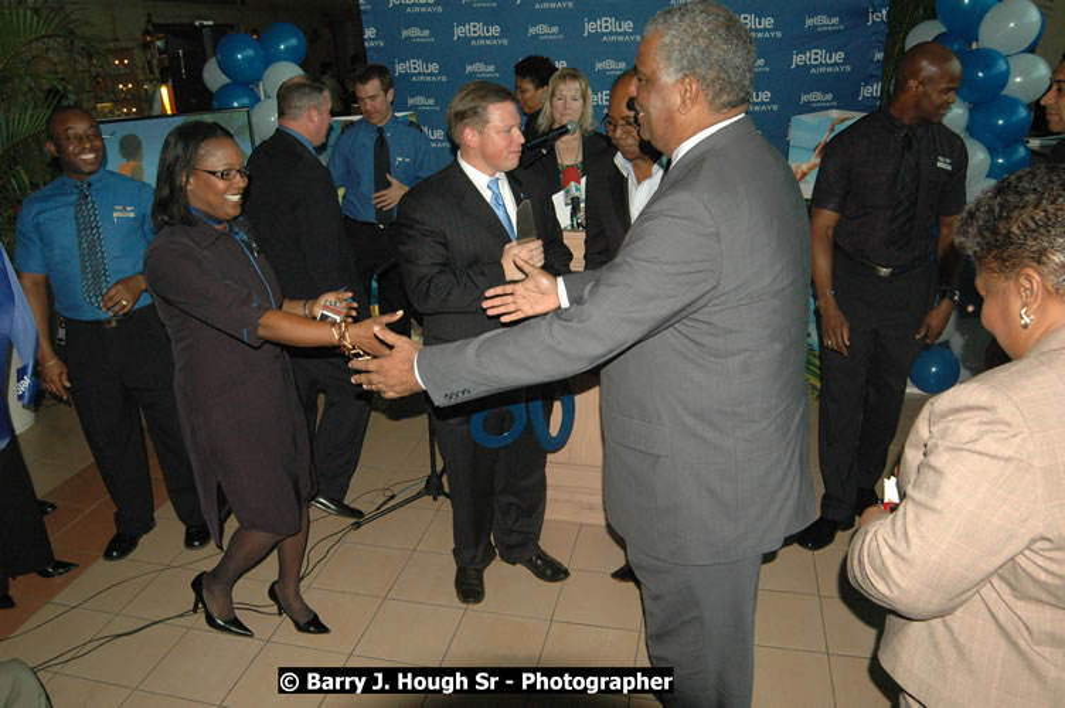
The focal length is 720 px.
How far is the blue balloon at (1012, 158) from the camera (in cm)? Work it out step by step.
Opposite edges: (987, 174), (1032, 154)
Real size ≈ 31.3 cm
Apparent size = √((1032 - 987)² + (174 - 154)²) = 49 px
Depth = focal length × real size / apparent size = 720 × 31.3 / 49 = 459.9 cm
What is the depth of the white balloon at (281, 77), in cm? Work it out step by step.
Opposite edges: (262, 95), (298, 65)
Real size ≈ 38.1 cm
Apparent size = √((298 - 262)² + (95 - 65)²) = 47 px
Depth = focal length × real size / apparent size = 720 × 38.1 / 47 = 583.7 cm
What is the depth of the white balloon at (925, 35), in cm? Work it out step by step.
Opposite edges: (903, 46), (946, 29)
Real size ≈ 30.8 cm
Apparent size = √((946 - 903)² + (46 - 29)²) = 46 px
Depth = focal length × real size / apparent size = 720 × 30.8 / 46 = 482.1 cm
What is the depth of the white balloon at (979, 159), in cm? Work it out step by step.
Opposite edges: (967, 135), (971, 184)
Real size ≈ 30.1 cm
Apparent size = √((971 - 967)² + (184 - 135)²) = 49 px
Depth = focal length × real size / apparent size = 720 × 30.1 / 49 = 442.3 cm
